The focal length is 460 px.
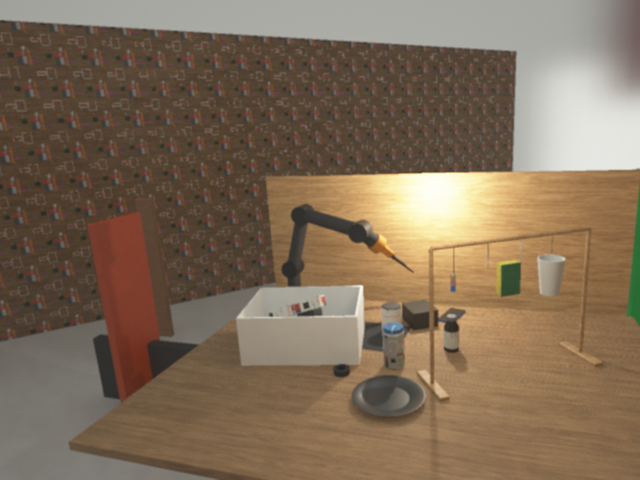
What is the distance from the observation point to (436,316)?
173.6 cm

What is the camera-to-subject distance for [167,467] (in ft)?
3.75

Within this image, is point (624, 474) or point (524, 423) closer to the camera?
point (624, 474)

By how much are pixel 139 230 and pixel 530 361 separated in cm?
216.5

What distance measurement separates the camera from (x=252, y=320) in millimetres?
1523

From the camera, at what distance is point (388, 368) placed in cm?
146.0

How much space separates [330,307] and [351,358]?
1.039 feet

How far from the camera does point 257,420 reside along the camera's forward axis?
1.26 m

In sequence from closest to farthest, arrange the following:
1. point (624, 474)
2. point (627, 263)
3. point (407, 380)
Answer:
1. point (624, 474)
2. point (407, 380)
3. point (627, 263)

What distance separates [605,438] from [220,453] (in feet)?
3.07

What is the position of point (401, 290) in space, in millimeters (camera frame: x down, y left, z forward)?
(241, -385, 2134)

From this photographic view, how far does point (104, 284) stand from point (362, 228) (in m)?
1.51

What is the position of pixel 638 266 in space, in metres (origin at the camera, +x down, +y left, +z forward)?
(0.136, -1.642, 2.244)

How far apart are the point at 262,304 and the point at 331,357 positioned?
416 mm

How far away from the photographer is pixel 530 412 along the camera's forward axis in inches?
46.50

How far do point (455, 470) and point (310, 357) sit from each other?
2.053 feet

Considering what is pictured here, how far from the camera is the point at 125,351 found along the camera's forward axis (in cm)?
261.2

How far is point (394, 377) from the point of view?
1386 millimetres

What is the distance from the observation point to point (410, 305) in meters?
1.80

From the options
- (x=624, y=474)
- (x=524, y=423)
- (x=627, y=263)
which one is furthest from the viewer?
(x=627, y=263)

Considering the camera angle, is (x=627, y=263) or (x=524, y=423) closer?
(x=524, y=423)

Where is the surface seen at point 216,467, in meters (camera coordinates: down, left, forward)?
(0.535, 0.241, 1.098)
